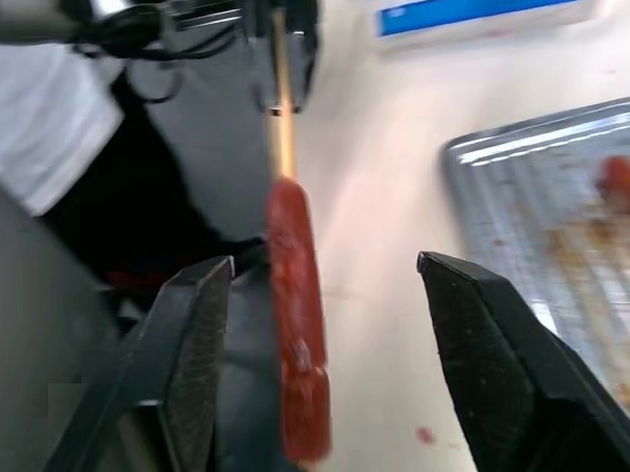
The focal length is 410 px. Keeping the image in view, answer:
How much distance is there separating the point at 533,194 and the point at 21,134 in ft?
1.764

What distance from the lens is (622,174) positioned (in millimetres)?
233

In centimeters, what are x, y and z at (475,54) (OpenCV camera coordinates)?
(13.5, -15.3, 34.4)

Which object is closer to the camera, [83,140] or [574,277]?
[574,277]

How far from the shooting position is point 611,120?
0.851ft

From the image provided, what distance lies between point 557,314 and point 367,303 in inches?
4.28

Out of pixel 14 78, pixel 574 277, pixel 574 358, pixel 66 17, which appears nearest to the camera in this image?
pixel 574 358

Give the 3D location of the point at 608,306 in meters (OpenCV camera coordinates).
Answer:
(0.153, 0.037, 0.214)

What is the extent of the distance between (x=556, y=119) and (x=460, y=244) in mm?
106

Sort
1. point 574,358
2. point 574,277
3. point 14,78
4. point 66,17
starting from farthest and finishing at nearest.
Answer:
1. point 14,78
2. point 66,17
3. point 574,277
4. point 574,358

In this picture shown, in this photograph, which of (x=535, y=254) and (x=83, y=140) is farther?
(x=83, y=140)

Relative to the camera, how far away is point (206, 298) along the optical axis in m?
0.077

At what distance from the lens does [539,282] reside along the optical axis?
233 millimetres

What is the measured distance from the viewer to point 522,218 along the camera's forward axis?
0.831ft

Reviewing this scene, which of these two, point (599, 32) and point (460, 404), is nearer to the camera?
point (460, 404)

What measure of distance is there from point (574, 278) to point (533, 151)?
3.59 inches

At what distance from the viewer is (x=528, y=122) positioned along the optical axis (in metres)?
0.277

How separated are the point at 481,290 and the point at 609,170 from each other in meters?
0.223

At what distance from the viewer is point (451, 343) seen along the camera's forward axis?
0.083 metres

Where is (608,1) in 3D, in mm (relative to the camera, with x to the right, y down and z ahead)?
(223, -179, 311)

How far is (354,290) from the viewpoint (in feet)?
0.927

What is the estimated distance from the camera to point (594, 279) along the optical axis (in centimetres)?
22.3
